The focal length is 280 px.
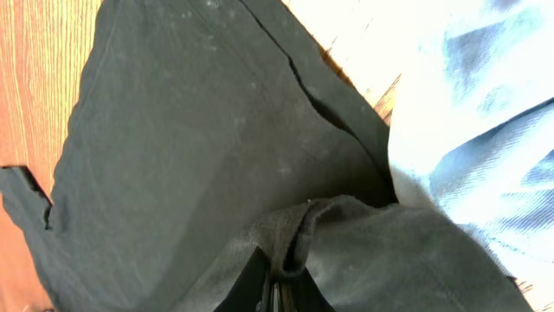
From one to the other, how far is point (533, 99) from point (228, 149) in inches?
5.61

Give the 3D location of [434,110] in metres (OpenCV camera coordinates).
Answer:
(0.057, -0.016, 0.100)

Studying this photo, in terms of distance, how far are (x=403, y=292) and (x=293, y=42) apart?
5.20 inches

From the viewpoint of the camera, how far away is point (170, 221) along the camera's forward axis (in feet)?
0.772

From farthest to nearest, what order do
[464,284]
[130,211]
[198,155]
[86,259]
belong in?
[86,259] → [130,211] → [198,155] → [464,284]

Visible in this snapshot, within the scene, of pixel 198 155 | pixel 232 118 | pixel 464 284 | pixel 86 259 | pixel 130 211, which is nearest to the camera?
pixel 464 284

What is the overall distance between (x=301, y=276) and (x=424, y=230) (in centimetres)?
7.9

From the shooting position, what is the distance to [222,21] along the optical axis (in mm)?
148

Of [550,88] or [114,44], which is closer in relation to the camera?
[550,88]

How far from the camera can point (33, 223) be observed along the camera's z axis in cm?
39.1

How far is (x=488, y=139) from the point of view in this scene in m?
0.097

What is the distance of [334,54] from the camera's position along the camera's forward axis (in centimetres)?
12.7

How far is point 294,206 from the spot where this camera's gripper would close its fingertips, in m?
0.069

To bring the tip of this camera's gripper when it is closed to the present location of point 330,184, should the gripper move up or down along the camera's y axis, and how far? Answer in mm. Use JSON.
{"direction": "up", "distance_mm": 19}

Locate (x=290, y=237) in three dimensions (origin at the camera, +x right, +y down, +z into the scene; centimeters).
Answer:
(0.5, 2.6, 9.0)

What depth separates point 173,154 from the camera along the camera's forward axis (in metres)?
0.203

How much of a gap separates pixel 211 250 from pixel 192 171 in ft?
0.226

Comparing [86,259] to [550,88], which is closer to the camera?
[550,88]

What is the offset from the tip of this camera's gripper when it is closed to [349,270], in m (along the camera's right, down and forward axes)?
(0.037, 0.022, 0.042)

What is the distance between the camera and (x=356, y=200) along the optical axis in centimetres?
13.5

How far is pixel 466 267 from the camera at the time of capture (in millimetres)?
121

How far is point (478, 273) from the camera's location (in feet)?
0.392

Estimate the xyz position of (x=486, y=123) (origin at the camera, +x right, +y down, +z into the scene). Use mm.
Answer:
(71, -10, 93)

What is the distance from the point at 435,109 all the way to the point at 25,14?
306 millimetres

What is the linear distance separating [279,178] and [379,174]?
2.25 inches

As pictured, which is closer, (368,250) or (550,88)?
(550,88)

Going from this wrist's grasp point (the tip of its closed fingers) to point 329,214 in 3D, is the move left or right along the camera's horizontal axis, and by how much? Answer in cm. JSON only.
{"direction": "right", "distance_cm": 2.6}
